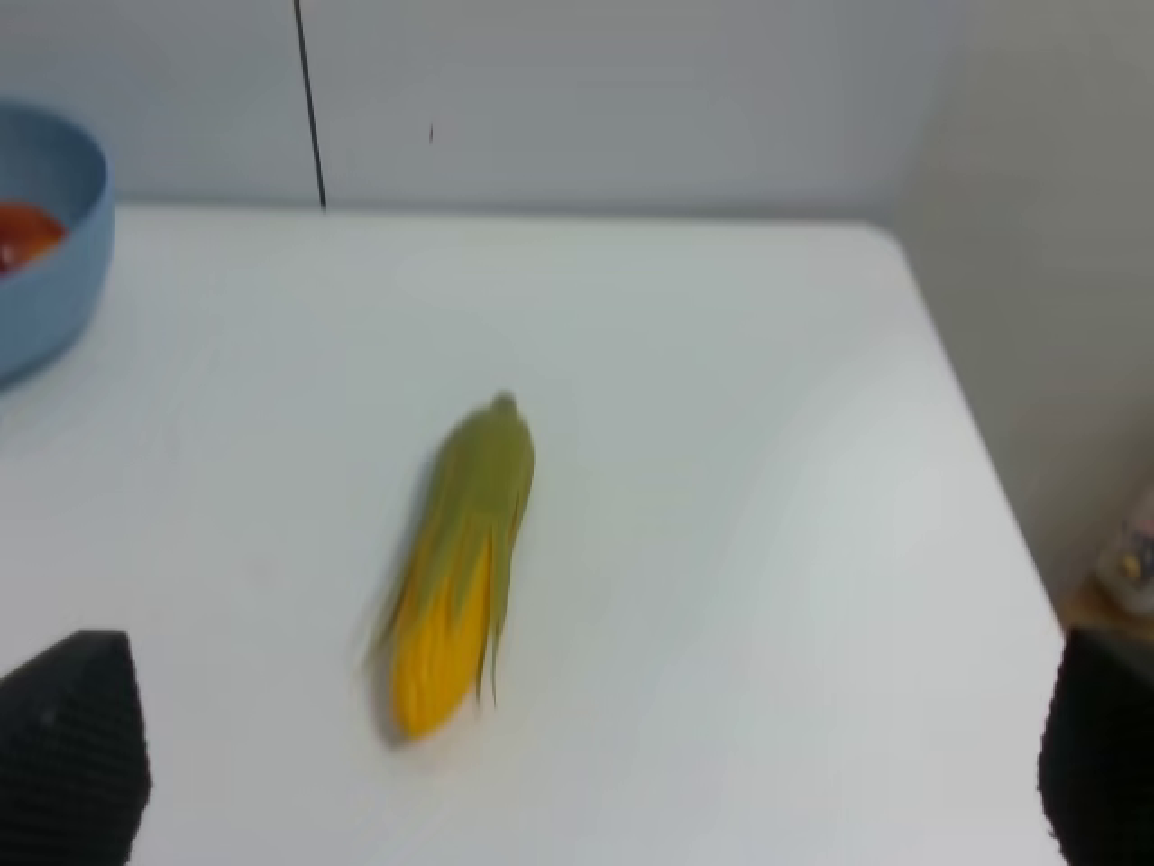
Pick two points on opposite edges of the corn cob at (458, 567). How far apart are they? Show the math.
Actual span ≈ 4.8 cm
Opposite edges: (409, 551), (508, 584)
Span in the image = √((508 − 409)² + (584 − 551)²) = 104 px
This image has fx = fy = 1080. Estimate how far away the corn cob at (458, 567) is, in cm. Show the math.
Depth = focal length × actual span ÷ span in the image = 1080 × 4.8 ÷ 104 = 49.8 cm
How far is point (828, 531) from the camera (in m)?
0.557
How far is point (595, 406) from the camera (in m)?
0.613
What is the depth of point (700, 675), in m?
0.493
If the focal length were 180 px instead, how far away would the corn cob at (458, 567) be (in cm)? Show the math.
Depth = focal length × actual span ÷ span in the image = 180 × 4.8 ÷ 104 = 8.3 cm
